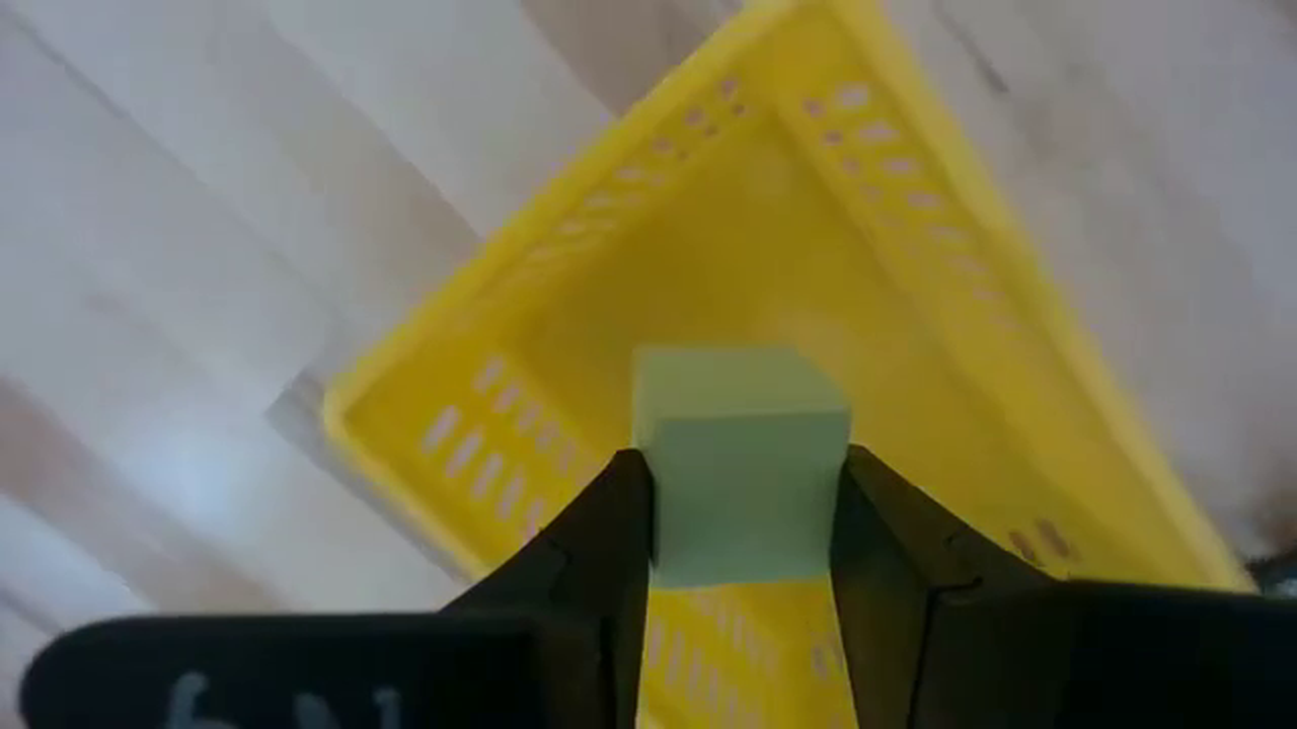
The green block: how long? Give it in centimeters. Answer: 4.1
